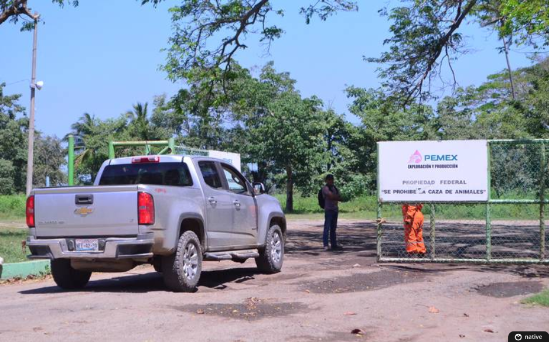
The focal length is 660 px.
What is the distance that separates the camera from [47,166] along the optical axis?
70.1m

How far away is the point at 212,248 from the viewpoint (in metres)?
10.4

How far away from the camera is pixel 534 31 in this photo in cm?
1212

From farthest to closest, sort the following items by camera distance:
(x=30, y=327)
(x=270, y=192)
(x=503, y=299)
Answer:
(x=270, y=192), (x=503, y=299), (x=30, y=327)

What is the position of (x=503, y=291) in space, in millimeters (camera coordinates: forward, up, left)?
(9773, -1789, -3388)

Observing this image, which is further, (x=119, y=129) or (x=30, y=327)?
(x=119, y=129)

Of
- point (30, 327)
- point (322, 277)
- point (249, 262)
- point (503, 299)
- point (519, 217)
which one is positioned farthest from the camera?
point (519, 217)

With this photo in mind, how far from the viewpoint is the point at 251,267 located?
523 inches

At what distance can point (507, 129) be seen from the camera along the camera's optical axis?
122 ft

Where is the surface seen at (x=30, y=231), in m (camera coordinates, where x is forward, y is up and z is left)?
(9.41, -0.86, 3.48)

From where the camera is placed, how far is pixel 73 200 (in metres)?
9.10

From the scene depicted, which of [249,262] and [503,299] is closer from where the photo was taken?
[503,299]

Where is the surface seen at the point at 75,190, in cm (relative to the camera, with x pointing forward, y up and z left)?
(913, -27, 275)

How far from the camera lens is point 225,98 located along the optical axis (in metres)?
17.9

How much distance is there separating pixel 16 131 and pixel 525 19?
4581 centimetres

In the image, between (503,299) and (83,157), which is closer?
(503,299)

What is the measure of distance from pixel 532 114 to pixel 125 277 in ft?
90.5

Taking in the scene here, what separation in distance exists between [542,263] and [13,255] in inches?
406

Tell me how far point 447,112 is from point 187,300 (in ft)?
116

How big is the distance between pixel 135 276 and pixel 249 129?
108 feet

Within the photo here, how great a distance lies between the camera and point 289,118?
123 feet

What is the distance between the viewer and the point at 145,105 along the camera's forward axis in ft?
183

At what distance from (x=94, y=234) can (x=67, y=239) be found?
44 centimetres
